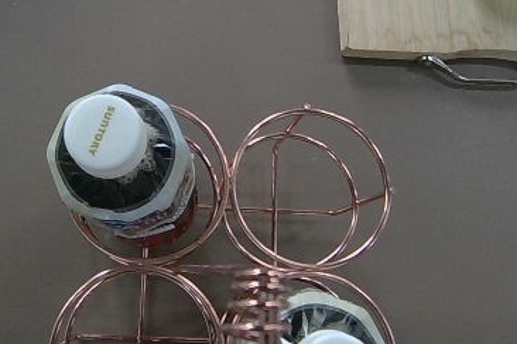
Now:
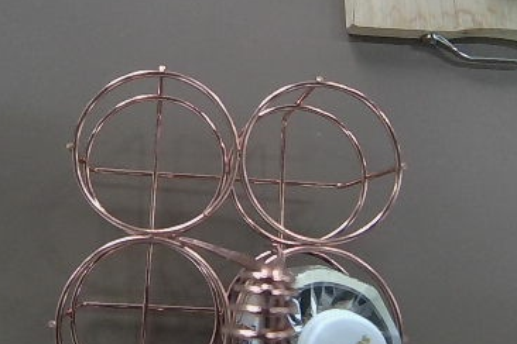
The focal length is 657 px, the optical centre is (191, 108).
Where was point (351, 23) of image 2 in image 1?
[345, 45]
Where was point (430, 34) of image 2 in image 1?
[425, 56]
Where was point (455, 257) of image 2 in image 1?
[452, 283]
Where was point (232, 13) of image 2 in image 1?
[225, 36]
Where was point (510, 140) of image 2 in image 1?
[507, 162]
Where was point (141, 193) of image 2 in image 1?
hidden
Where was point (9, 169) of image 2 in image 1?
out of view
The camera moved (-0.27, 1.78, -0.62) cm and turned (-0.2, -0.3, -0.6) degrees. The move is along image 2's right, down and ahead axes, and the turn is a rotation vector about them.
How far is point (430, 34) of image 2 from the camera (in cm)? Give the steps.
Same point in image 1: (425, 56)
Lens distortion: small
With the camera's turn undone = (425, 56) rotated by (0.2, 0.3, 0.6) degrees = (429, 56)
Disparity in y = 56 - 34 = 22 px
Pixels from centre = 56 - 108 = -52 px
Depth = (focal length × move down - pixels from centre × move ahead) / disparity = (657 × 1.78 - (-52) × (-0.62)) / 22 = (1169.46 - 32.24) / 22 = 1137.22 / 22 = 51.7 cm
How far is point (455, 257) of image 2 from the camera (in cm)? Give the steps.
Same point in image 1: (452, 283)
Lens distortion: small
With the camera's turn undone = (452, 283) rotated by (0.2, 0.3, 0.6) degrees = (454, 284)
Disparity in y = 284 - 257 = 27 px
Pixels from centre = 284 - 108 = 176 px
Depth = (focal length × move down - pixels from centre × move ahead) / disparity = (657 × 1.78 - 176 × (-0.62)) / 27 = (1169.46 - (-109.12)) / 27 = 1278.58 / 27 = 47.4 cm
